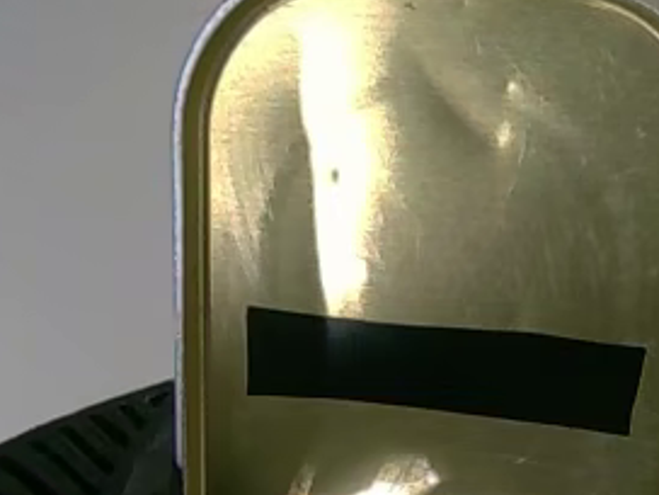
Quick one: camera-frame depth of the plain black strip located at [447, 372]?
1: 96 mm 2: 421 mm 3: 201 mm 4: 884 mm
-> 1
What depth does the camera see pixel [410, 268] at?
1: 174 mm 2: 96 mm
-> 2
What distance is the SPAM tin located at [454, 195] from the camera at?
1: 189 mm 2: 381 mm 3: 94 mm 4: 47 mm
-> 3
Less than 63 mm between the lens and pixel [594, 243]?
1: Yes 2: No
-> 2
